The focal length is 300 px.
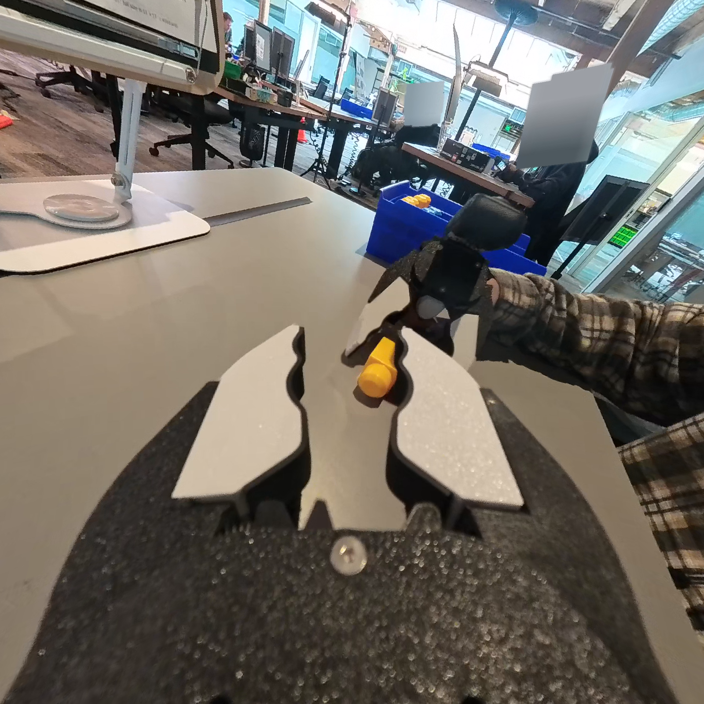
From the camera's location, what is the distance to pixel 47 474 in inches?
6.11

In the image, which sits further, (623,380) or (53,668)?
(623,380)

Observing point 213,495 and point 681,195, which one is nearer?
point 213,495

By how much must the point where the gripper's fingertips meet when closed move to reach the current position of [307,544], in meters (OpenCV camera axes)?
(-0.007, 0.043, -0.093)

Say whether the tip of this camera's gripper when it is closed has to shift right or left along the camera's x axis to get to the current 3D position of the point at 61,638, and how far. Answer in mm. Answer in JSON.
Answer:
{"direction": "left", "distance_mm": 42}

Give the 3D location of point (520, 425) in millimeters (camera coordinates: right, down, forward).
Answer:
(46, 20, 80)

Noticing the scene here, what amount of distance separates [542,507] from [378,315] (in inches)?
9.23

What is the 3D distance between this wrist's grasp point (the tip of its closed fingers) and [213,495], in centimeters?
9.5

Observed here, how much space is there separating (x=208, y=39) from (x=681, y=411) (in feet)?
2.248

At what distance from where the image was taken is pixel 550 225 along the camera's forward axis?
1736mm

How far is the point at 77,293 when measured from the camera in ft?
0.821

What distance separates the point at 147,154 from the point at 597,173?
6283 mm

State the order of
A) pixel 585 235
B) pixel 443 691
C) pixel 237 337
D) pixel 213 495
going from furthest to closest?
pixel 585 235 → pixel 237 337 → pixel 213 495 → pixel 443 691

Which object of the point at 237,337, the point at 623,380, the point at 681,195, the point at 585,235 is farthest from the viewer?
the point at 681,195

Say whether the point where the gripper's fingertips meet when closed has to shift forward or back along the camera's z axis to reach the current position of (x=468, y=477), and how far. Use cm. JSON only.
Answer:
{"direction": "back", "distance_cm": 7.7}

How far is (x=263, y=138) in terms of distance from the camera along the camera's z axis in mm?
3008

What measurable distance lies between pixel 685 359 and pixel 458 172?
1542 mm

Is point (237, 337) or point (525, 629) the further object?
point (237, 337)

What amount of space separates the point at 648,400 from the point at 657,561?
0.212m

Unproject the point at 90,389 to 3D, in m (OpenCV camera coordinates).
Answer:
(-0.172, 0.025, 0.194)

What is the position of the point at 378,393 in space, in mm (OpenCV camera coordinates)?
(23, 37, 259)

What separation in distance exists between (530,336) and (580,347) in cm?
6.0

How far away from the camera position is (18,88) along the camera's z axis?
107.40 inches

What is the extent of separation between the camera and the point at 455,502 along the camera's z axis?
0.062 metres

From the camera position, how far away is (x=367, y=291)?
42.0 cm

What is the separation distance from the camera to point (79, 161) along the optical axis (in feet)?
6.781

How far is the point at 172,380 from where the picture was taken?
8.63 inches
